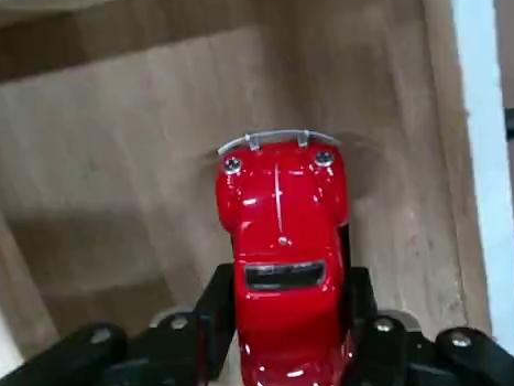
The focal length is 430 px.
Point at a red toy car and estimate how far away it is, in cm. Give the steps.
Location: (280, 191)
Edge pixels: (234, 272), (343, 264)
Apparent size = √((343 - 234)² + (272 - 264)²) = 109 px
Physical size ≈ 3.2 cm
Distance = focal length × physical size / apparent size = 430 × 3.2 / 109 = 12.6 cm
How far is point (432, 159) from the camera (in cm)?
15.6
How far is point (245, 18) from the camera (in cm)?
15.0
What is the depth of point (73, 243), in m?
0.181
